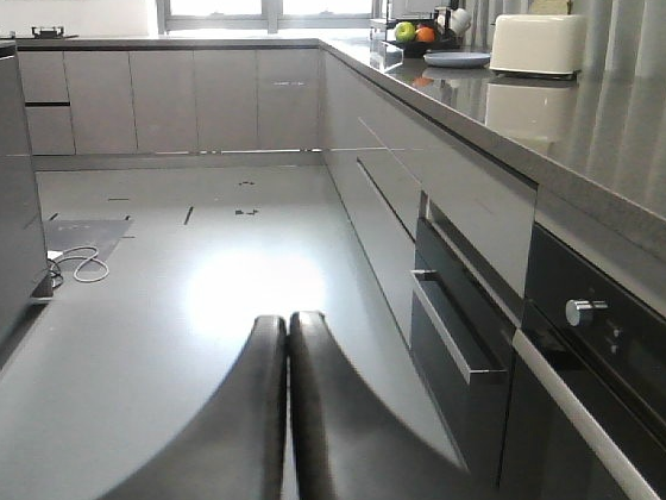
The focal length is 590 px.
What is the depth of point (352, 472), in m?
0.064
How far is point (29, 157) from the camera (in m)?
1.912
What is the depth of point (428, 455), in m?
0.069
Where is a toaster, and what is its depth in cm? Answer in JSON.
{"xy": [533, 45], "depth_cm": 147.6}
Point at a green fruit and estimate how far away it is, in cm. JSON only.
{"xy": [403, 29], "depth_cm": 209.1}
